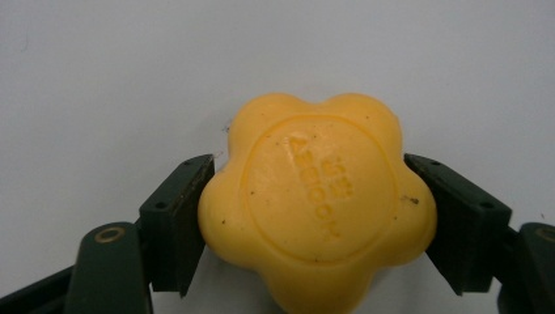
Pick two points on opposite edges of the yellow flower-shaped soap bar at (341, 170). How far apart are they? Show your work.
Actual span ≈ 5.1 cm
Endpoints: (246, 266), (396, 116)
Span in pixels = √((396 − 246)² + (266 − 116)²) = 212 px
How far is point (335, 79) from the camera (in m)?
0.121
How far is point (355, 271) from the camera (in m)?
0.061
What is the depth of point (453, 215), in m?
0.070
